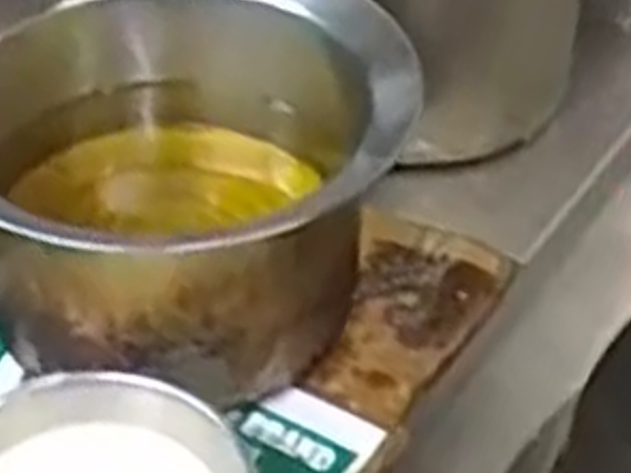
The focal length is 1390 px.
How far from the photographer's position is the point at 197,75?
34.74 inches

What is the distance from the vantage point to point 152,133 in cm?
90.0

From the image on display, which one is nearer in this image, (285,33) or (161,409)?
(161,409)

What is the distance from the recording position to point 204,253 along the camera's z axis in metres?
0.728

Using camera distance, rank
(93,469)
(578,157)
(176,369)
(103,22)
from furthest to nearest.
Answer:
(578,157) → (103,22) → (176,369) → (93,469)

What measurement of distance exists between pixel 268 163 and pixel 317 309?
124 mm

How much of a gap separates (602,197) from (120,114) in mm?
363

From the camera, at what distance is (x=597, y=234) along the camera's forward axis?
41.55 inches

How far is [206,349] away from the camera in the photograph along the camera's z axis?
779 millimetres

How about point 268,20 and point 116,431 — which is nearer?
point 116,431

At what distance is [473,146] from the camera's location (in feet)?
3.359

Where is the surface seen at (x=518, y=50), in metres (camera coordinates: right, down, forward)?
(0.143, -0.132, 0.992)

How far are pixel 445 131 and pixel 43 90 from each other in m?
0.302

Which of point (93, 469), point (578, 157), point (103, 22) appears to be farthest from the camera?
point (578, 157)

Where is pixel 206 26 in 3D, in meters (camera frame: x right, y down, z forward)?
(-0.068, -0.131, 0.861)

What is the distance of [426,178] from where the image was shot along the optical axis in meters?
1.014

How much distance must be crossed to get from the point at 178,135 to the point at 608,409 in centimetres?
39.2

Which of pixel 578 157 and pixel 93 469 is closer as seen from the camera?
pixel 93 469

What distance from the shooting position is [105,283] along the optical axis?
74.1 centimetres

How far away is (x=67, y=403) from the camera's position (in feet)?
2.372

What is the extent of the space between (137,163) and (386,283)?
0.590 feet

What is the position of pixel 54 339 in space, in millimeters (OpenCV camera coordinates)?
(-146, 58, 773)

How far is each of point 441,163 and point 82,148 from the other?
274 millimetres
